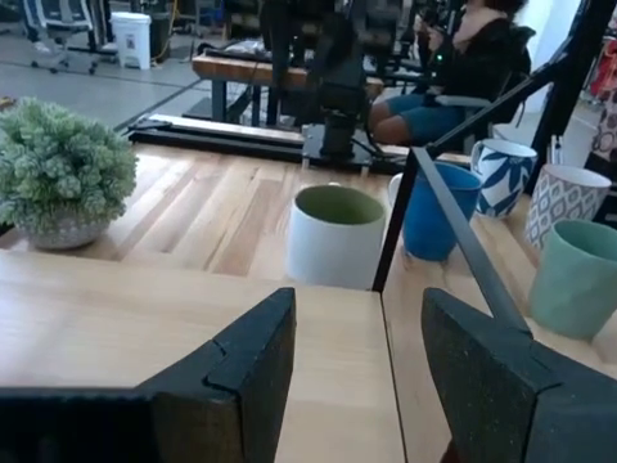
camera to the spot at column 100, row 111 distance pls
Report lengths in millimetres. 3332 millimetres
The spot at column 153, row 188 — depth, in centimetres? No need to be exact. 61 centimetres
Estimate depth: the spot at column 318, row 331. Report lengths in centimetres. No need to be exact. 32 centimetres
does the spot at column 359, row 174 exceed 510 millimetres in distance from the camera Yes
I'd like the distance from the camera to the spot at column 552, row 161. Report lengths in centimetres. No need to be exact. 69 centimetres
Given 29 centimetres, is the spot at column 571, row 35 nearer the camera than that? No
